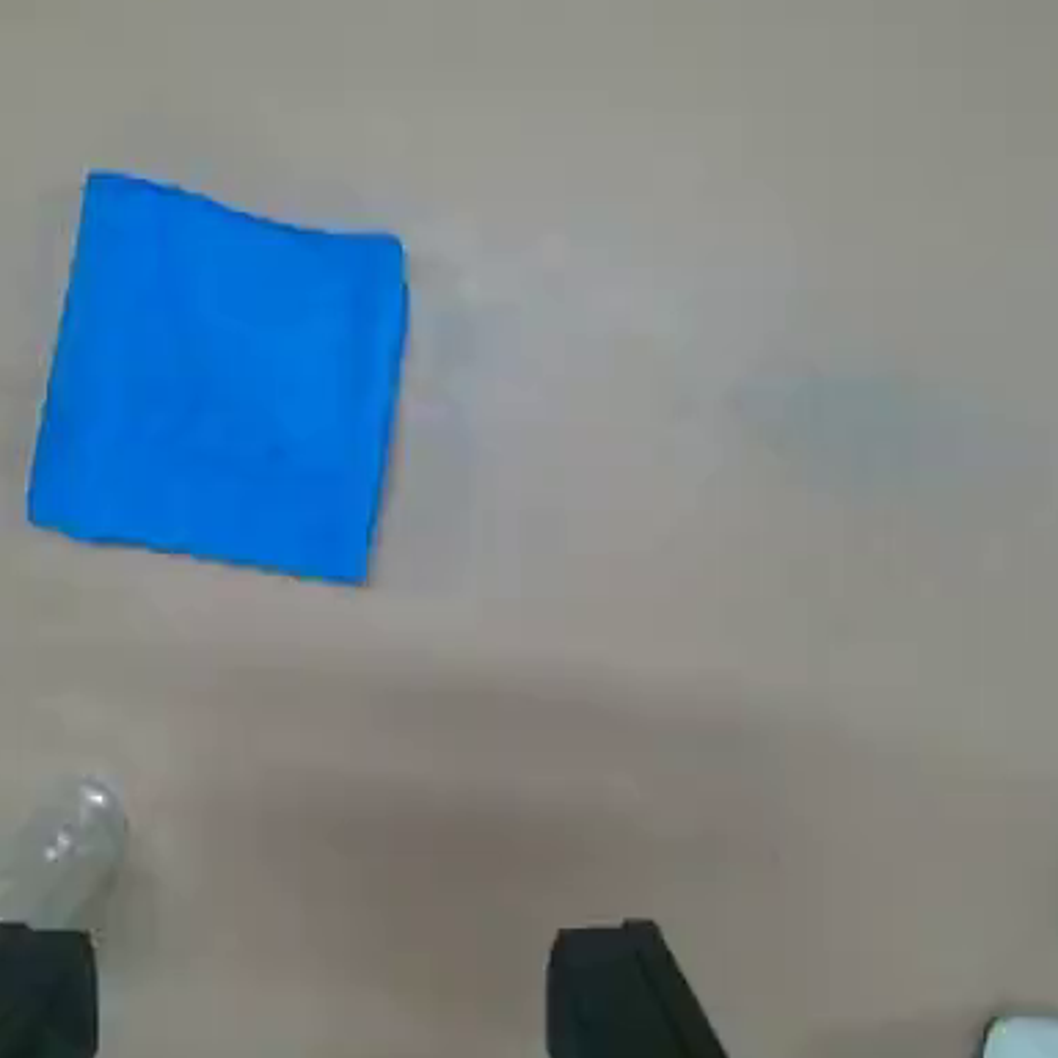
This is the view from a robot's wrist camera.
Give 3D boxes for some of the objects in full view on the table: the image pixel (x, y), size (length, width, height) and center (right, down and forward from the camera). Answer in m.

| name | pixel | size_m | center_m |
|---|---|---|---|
| blue cloth | [224, 384] | [0.186, 0.183, 0.035] | [-0.162, -0.078, 0.565] |

